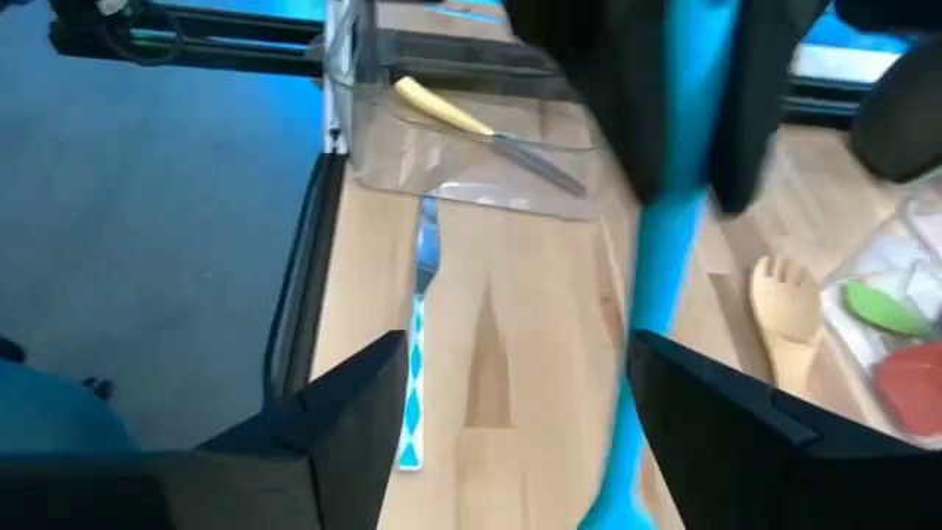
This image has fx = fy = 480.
If this scene were split into depth-ordered layers for compositing, would the layer for the blue handle at pixel (x=708, y=46) sit below the layer for the yellowish handle at pixel (x=420, y=96)?
A: yes
B: no
B
Of the yellowish handle at pixel (x=420, y=96) and the blue handle at pixel (x=708, y=46), how many sit further left in the photo than the blue handle at pixel (x=708, y=46): none or one?
A: none
B: one
B
On which side of the yellowish handle at pixel (x=420, y=96), right or left as the camera sees it, should a brace go so it doesn't tip when the gripper pushes it sideways?
A: right
B: left
B
